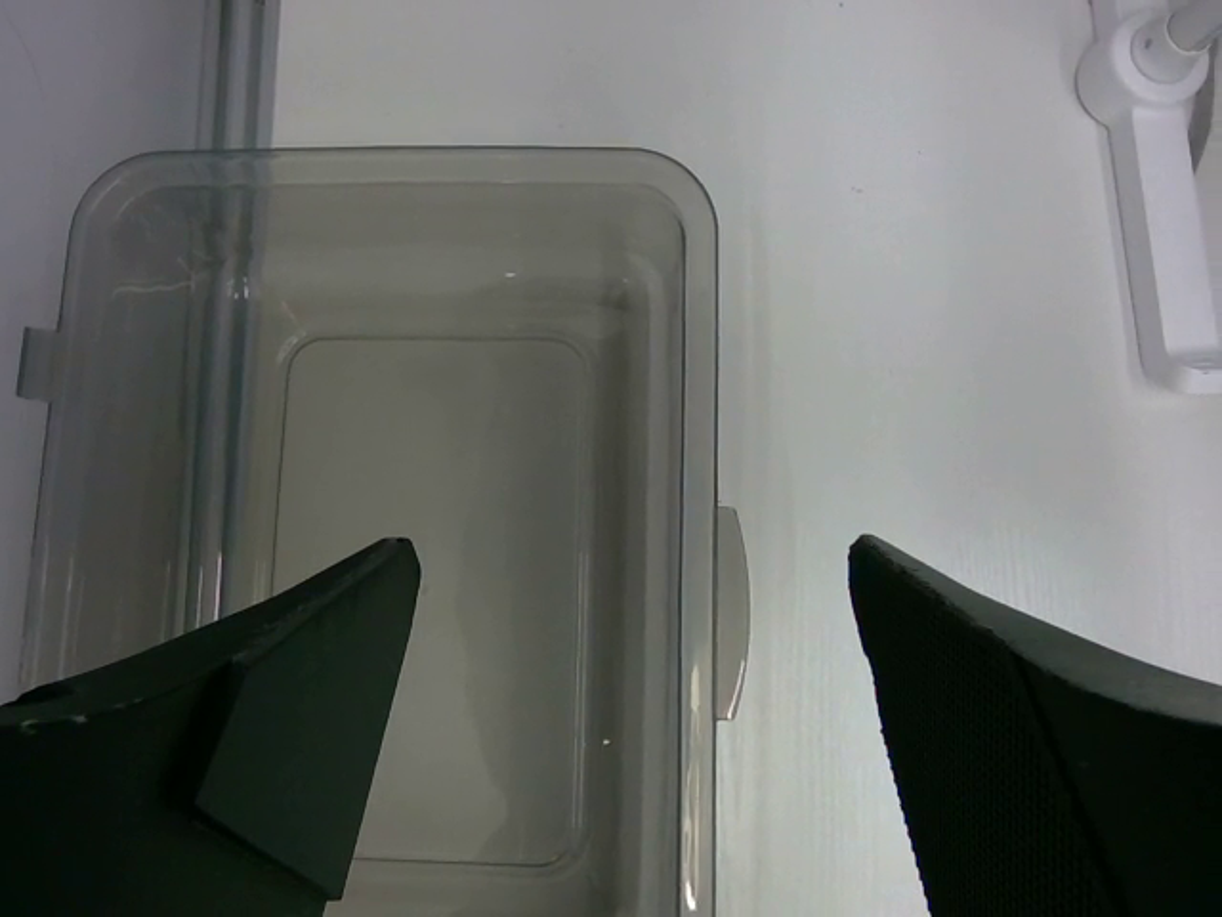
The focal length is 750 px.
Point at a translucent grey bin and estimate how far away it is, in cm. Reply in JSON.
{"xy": [316, 352], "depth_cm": 43.3}
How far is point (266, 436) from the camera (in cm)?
42.7
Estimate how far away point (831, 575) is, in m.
0.403
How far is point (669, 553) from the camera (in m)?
0.338
